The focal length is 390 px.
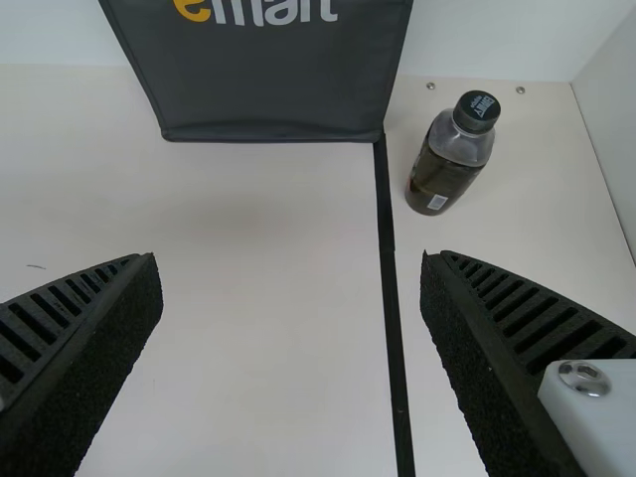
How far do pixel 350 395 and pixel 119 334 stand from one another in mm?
348

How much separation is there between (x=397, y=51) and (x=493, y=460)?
413 mm

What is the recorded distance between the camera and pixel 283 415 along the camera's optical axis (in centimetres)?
38.8

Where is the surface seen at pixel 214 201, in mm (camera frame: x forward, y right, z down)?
(488, -131, -46)

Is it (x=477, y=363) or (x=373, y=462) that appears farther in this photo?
(x=373, y=462)

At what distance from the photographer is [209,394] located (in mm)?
394

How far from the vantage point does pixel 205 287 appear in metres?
0.440

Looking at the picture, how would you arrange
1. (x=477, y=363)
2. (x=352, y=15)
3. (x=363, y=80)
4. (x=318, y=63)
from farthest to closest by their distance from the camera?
(x=363, y=80), (x=318, y=63), (x=352, y=15), (x=477, y=363)

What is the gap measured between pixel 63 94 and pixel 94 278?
587mm

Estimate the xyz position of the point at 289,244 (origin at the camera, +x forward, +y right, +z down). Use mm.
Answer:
(468, -35, 8)

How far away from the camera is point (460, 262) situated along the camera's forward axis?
0.106m

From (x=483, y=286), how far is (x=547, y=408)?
0.121 feet

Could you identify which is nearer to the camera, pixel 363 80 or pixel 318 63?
pixel 318 63

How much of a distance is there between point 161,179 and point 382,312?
0.321 meters

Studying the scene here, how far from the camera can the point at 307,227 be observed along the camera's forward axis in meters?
0.479

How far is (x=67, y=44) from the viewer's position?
54.2cm

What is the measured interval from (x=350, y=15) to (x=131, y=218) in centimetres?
33.5

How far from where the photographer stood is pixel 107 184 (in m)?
0.492

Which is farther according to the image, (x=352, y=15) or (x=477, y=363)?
(x=352, y=15)

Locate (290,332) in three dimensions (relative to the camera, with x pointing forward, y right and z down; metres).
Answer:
(0.424, -0.030, 0.102)

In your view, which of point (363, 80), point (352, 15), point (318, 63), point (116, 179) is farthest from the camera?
point (116, 179)

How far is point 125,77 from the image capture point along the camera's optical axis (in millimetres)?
568

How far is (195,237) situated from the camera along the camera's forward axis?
46.7cm
